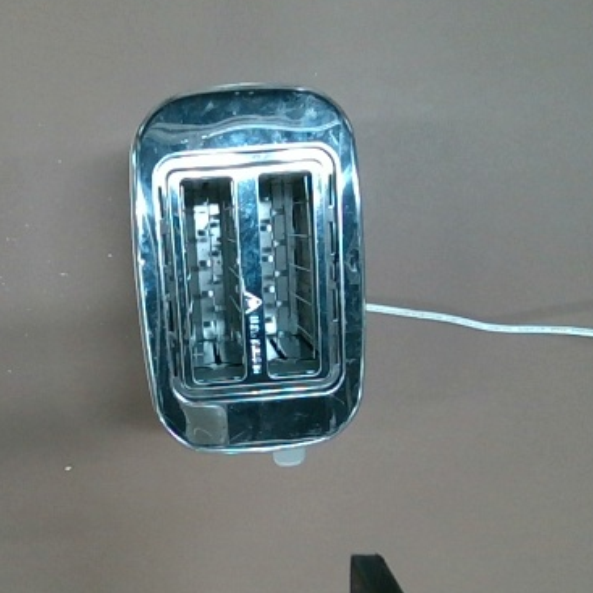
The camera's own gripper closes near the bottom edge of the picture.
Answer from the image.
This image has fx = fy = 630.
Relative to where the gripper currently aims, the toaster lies 4 centimeters right and 8 centimeters up.
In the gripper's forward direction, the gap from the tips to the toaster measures 27 centimeters.
